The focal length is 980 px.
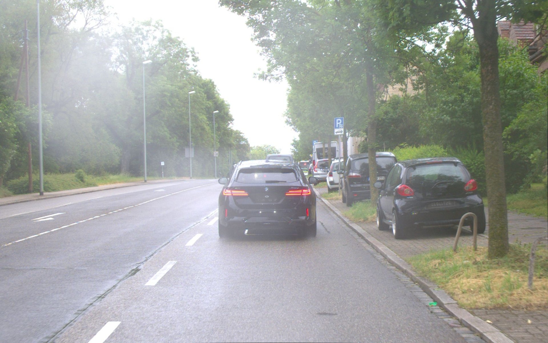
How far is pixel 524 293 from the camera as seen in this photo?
32.9ft

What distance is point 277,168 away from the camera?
17822 mm

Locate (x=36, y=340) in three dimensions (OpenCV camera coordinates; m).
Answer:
(-2.01, 1.46, 8.33)

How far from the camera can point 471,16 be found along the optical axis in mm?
12238

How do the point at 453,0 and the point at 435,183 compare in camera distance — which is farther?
the point at 435,183

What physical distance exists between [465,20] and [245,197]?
619 centimetres

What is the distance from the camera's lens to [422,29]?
485 inches

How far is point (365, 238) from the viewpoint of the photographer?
19.0 metres

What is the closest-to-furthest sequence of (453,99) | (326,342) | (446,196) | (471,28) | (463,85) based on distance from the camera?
(326,342) < (471,28) < (446,196) < (463,85) < (453,99)

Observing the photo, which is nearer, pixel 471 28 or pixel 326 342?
pixel 326 342

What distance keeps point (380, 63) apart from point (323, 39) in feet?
5.74

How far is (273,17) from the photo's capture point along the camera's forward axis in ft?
82.8

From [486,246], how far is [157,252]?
5.43 m

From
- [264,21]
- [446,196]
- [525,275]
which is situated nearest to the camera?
[525,275]

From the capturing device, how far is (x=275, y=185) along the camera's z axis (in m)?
17.7

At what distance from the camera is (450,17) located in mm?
11777

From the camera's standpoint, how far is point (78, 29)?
78.5 metres

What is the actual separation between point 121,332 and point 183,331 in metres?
0.55

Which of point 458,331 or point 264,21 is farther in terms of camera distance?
point 264,21

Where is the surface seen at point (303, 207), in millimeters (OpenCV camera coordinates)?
(567, 711, 17753)

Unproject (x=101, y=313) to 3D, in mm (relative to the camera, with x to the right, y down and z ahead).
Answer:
(-1709, 1448, 9777)

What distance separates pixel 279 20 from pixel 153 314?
15.3m

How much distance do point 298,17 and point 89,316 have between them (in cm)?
1569
